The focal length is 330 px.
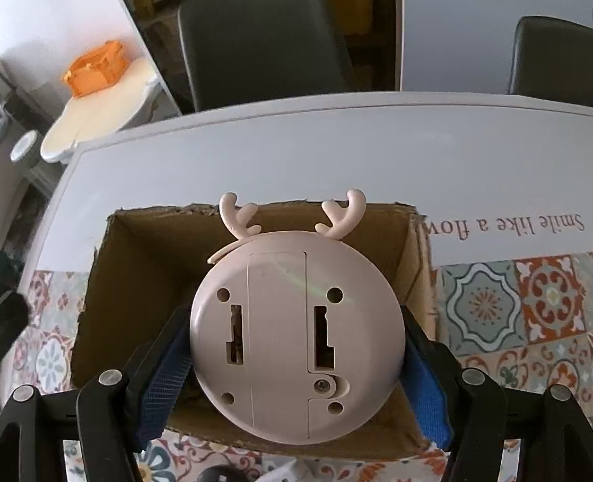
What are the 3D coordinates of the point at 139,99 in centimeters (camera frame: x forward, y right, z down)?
(104.3, -59.1, -52.7)

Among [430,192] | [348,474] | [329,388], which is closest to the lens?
[329,388]

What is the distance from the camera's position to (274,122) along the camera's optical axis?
1.553 feet

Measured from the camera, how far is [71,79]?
3.584ft

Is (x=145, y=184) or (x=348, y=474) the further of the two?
(x=145, y=184)

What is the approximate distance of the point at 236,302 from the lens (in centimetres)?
9.3

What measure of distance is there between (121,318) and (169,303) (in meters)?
0.08

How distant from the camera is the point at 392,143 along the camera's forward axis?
41.8 centimetres

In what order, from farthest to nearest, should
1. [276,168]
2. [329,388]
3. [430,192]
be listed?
[276,168], [430,192], [329,388]

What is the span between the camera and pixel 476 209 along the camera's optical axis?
351mm

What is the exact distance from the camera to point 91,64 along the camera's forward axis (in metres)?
1.04

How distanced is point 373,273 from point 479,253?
297mm

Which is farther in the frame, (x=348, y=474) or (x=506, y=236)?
(x=506, y=236)

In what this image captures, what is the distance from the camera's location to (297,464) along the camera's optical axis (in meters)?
0.23

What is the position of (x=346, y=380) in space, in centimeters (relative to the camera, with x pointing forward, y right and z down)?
(8.7, 1.4, 4.0)

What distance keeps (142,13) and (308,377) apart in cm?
118.2

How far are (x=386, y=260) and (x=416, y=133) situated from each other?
252mm

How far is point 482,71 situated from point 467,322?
892 mm

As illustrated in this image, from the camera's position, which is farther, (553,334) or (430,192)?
(430,192)

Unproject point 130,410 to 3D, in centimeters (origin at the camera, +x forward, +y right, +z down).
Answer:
(6.5, -4.0, 4.2)

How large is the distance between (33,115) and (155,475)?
1849 millimetres

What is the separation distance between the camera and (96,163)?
0.52 m

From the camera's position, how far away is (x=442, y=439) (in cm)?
6.4
